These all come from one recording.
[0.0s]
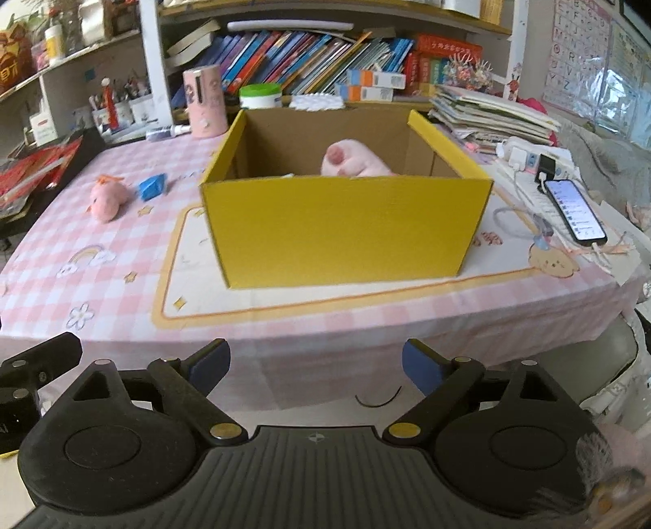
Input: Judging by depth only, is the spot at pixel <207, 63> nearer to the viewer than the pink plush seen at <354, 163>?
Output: no
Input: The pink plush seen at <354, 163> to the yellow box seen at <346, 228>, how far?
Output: approximately 140 mm
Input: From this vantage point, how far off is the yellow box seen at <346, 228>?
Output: approximately 245 mm
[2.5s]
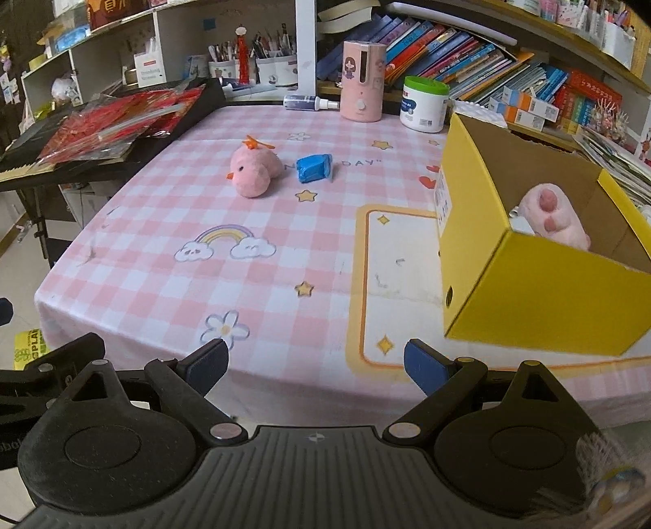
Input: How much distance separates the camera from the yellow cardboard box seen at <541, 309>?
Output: approximately 175 mm
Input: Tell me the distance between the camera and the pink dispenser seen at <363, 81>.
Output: approximately 478 mm
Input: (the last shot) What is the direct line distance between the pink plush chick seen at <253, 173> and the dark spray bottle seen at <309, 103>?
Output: approximately 341 mm
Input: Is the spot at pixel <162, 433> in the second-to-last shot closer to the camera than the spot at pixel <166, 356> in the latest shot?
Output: yes
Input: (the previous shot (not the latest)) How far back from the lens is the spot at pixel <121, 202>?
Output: approximately 397 mm
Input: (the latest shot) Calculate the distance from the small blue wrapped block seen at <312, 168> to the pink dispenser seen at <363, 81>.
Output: approximately 260 mm
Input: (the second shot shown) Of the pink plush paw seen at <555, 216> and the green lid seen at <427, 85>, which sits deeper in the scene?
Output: the green lid
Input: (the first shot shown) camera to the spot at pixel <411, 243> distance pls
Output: approximately 262 mm
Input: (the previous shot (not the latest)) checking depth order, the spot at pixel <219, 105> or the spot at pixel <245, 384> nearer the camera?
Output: the spot at pixel <245, 384>
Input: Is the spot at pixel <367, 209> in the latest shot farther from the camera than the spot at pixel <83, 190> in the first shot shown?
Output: no
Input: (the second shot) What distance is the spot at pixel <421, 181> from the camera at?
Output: approximately 394 mm
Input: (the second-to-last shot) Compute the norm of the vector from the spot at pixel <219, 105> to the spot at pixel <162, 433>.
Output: approximately 675 mm
